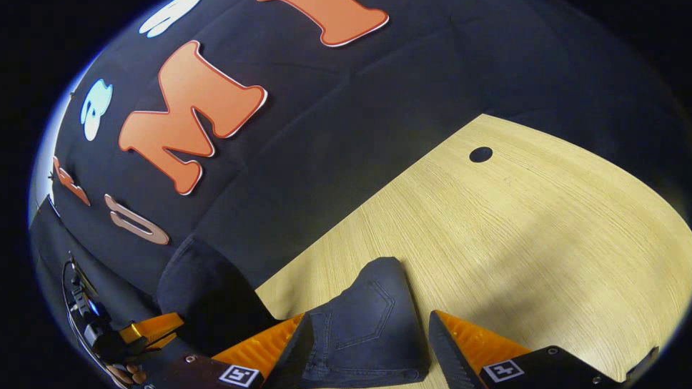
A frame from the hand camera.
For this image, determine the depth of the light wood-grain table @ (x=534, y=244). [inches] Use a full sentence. From the viewpoint of this photo, the light wood-grain table @ (x=534, y=244) is 8.8 in away.
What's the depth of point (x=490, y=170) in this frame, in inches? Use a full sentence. The z-distance from the camera to point (x=490, y=170) is 14.9 in.
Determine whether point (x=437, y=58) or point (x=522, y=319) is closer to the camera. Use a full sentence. In the depth comparison of point (x=437, y=58) and point (x=522, y=319), the closer one is point (x=522, y=319).
